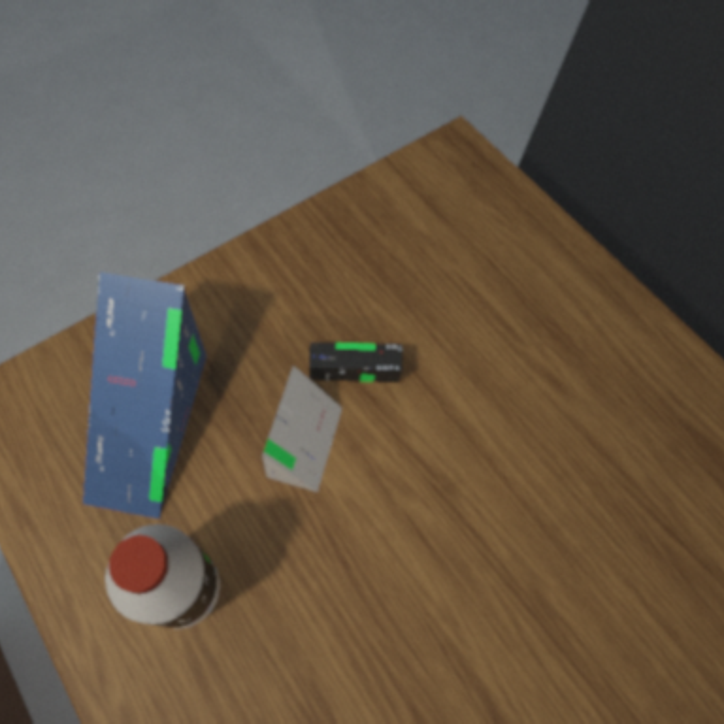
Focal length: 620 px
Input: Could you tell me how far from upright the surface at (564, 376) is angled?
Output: 90°
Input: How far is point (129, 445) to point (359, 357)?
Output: 8 inches
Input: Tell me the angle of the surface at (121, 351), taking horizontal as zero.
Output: 38°
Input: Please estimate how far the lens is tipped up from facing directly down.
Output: 26°
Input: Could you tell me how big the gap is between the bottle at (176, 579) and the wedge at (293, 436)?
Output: 3 inches
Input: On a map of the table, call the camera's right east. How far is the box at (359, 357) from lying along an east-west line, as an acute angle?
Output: 0°
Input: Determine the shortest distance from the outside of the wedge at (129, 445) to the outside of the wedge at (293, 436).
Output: 3 inches
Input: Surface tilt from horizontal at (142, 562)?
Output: 0°
